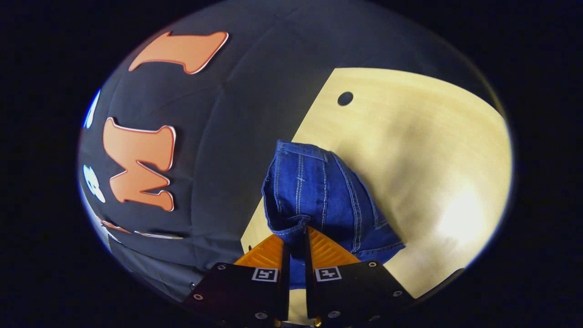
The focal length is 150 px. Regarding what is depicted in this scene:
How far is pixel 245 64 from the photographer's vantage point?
26.5cm

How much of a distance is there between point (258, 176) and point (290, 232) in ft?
1.415

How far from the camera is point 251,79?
30.3 centimetres

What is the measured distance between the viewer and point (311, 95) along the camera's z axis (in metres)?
0.442

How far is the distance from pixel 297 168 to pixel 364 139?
22.2 centimetres

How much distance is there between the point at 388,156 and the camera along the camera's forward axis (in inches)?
9.35

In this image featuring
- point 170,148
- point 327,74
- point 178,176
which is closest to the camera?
point 170,148

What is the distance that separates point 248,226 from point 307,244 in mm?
705

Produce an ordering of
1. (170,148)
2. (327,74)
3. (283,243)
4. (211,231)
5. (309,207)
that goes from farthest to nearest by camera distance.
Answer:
1. (211,231)
2. (327,74)
3. (170,148)
4. (309,207)
5. (283,243)

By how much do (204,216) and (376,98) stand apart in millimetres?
749

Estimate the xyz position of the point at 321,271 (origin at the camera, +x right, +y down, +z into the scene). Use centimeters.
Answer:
(1.6, 6.7, 6.2)

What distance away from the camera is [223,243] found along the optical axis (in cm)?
70.0

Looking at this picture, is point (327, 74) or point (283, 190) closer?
point (283, 190)

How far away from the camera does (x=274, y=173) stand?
0.153m

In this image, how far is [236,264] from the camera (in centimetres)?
6.5

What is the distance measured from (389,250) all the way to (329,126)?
0.374 m

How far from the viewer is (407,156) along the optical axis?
7.96 inches

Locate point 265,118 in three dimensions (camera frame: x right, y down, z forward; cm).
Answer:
(-8.0, -16.5, 40.2)

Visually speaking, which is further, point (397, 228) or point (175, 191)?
point (175, 191)

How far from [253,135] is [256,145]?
0.125 ft

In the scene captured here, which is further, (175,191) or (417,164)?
(175,191)

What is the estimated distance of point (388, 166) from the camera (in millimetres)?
233

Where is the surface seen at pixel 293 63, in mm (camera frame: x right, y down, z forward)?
(1, -351, 327)
